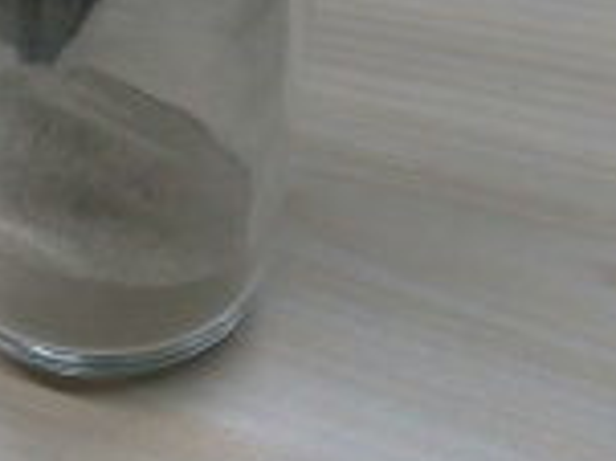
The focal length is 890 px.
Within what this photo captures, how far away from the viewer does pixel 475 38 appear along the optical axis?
298mm

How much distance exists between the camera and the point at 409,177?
23.8 cm

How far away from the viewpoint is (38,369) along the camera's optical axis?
0.17 metres

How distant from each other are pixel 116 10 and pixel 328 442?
90 millimetres

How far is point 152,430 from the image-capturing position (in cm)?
16.5

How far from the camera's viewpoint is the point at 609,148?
0.859ft

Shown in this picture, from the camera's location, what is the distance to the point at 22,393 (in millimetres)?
165

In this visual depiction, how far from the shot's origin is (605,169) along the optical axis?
25.4 cm

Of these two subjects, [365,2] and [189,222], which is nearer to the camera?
[189,222]

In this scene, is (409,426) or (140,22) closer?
(140,22)

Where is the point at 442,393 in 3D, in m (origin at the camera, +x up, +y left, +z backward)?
(-0.033, -0.026, -0.185)

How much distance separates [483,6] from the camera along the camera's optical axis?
0.32m

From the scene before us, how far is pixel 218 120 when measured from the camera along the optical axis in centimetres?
14.3

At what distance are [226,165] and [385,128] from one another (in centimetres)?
11.0

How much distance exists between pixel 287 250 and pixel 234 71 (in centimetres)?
7.6

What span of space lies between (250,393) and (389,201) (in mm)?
72

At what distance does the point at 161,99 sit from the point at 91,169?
1.6cm

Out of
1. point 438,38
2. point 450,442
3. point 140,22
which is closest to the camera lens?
point 140,22

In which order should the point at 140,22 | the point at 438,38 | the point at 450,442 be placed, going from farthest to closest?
the point at 438,38 > the point at 450,442 > the point at 140,22

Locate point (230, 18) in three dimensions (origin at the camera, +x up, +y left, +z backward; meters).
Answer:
(0.031, 0.012, -0.133)

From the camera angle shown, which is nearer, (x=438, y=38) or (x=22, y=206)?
(x=22, y=206)

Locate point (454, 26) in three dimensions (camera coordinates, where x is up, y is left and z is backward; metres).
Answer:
(0.063, -0.043, -0.303)

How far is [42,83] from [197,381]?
0.235 feet
